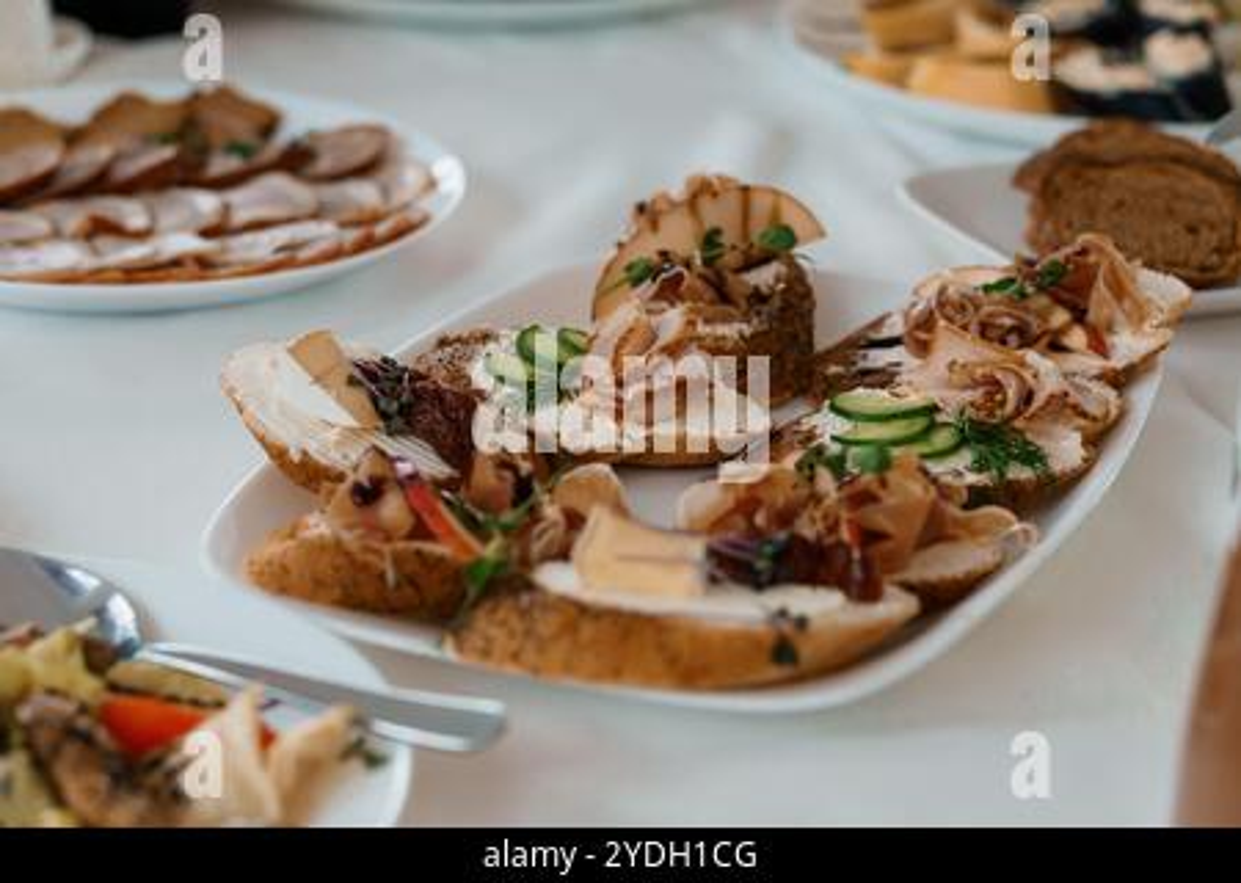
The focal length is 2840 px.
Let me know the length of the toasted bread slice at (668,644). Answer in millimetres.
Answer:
123 millimetres.
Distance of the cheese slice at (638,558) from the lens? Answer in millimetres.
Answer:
773 millimetres.
